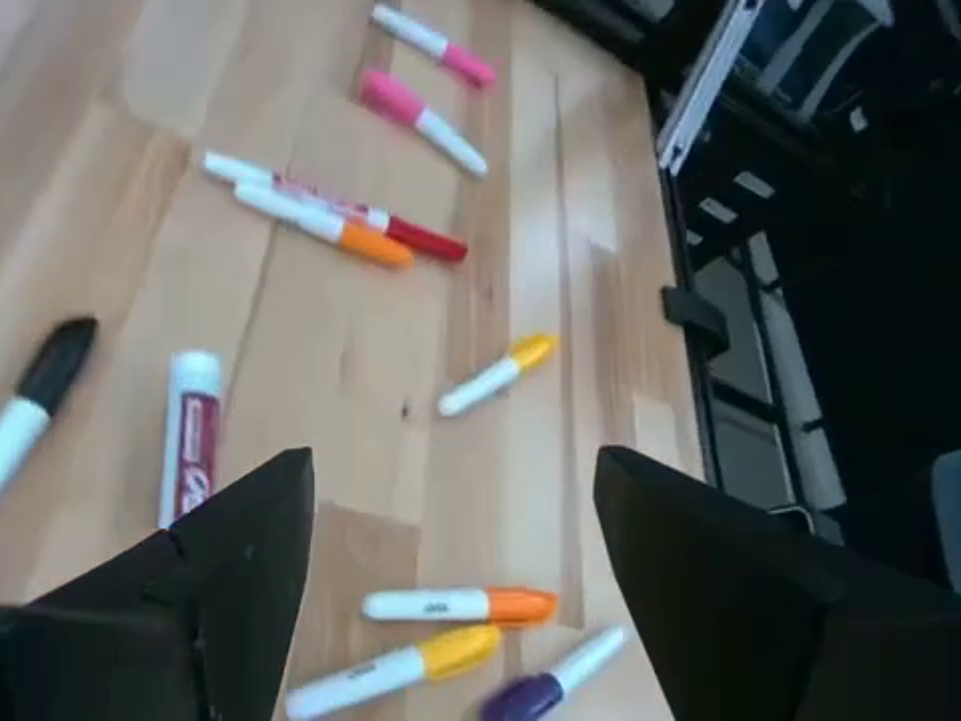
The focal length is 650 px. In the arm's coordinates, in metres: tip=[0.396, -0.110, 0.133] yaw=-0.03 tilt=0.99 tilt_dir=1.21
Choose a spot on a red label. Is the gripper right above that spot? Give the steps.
Red label: pixel (201, 409)
Spot straight below the gripper: (243, 626)
Error right in the image ≈ -0.030 m
Error up in the image ≈ 0.065 m
Image right, in the arm's axes = (cos(yaw), sin(yaw)) = (cos(-0.03), sin(-0.03)) = (1.000, -0.030)
Image up, in the arm's axes = (-sin(yaw), cos(yaw)) = (0.030, 1.000)
Move = error right × image right + error up × image up = -0.030 × (1.000, -0.030) + 0.065 × (0.030, 1.000) = (-0.028, 0.066) m
New position = tip + move = (0.396, -0.110) + (-0.028, 0.066) = (0.368, -0.044) m
Distance to move = √((-0.028)² + 0.066²) = 0.072 m
Lined up (within 0.02 m)? 0.072 ≥ 0.02, so no
